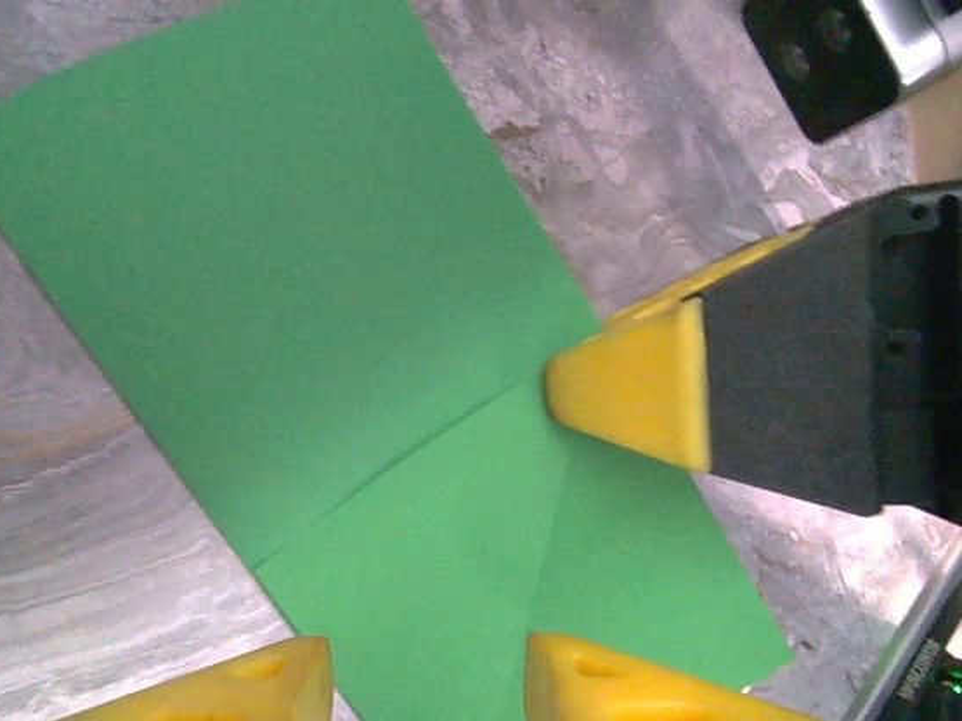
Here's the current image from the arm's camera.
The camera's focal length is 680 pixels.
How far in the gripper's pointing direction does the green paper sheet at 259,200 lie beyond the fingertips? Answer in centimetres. About 9.0 centimetres, forward only.
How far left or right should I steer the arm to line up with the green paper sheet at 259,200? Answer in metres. Just about 0.038 metres left.
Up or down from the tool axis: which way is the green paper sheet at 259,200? Go up.
